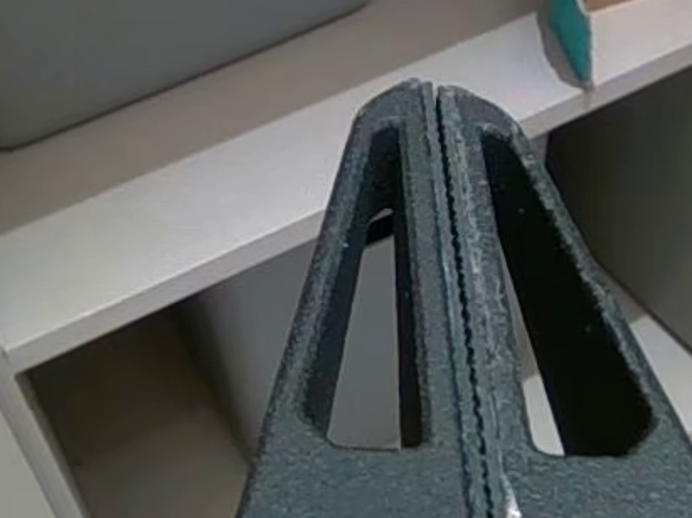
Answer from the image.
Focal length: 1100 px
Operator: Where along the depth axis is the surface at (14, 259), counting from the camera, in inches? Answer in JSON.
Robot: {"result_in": 18.6}
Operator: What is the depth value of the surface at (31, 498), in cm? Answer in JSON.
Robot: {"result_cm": 48.3}
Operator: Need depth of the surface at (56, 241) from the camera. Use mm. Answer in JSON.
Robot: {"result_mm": 480}
